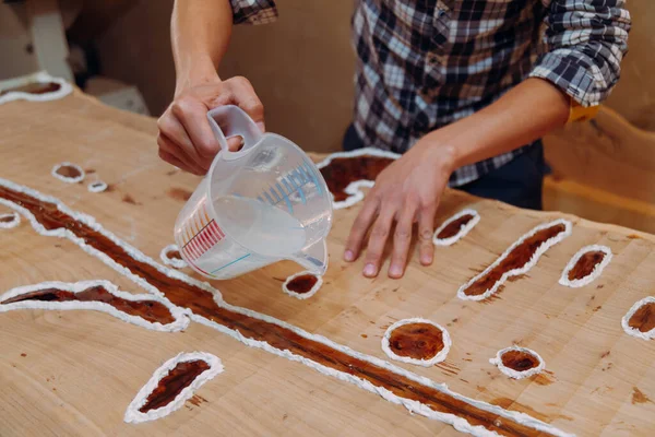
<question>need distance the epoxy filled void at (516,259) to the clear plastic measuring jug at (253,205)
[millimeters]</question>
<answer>315 mm</answer>
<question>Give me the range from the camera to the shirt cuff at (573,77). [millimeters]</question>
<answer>1199 mm</answer>
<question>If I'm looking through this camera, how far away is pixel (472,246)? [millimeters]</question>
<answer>1184 mm</answer>
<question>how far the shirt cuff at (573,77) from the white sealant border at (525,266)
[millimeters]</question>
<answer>242 mm</answer>
